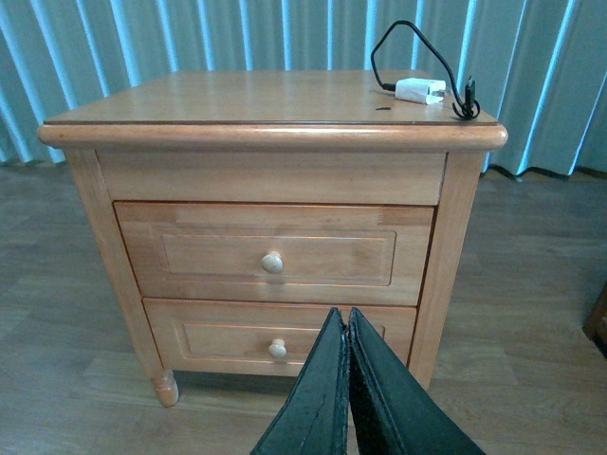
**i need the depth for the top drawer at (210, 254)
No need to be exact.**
0.47m

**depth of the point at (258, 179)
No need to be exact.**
0.41m

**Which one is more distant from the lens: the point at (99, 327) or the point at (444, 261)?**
the point at (99, 327)

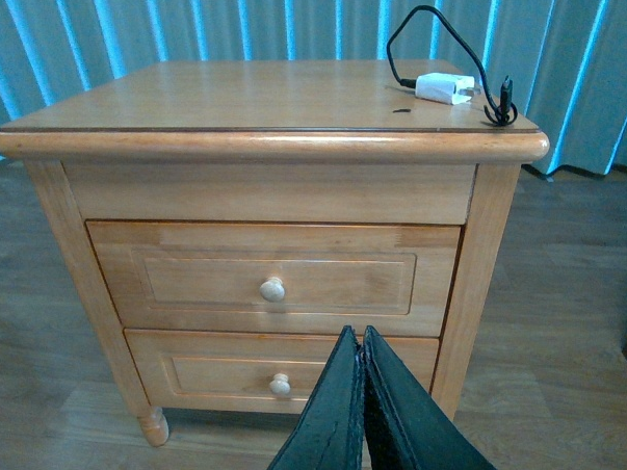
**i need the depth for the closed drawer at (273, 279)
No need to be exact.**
0.43m

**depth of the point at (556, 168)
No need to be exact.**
1.56m

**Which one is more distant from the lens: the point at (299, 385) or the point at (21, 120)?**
the point at (299, 385)

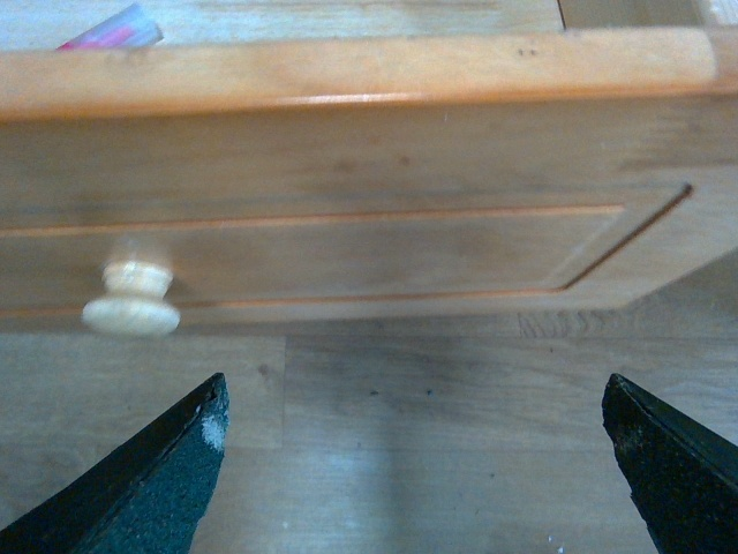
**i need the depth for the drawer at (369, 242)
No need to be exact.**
0.12m

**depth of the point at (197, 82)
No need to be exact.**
0.07m

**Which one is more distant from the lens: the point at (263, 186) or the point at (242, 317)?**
the point at (242, 317)

